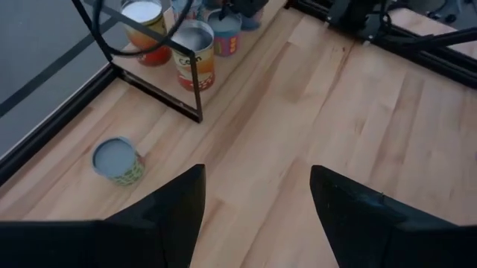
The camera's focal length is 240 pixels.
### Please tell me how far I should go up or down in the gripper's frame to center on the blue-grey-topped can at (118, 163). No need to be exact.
Down: 11 cm.

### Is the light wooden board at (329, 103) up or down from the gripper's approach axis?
Down.

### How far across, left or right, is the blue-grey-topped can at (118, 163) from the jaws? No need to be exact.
Left: 19 cm.

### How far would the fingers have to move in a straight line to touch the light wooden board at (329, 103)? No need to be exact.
About 44 cm.

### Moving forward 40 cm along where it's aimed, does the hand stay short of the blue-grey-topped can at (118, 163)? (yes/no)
No.

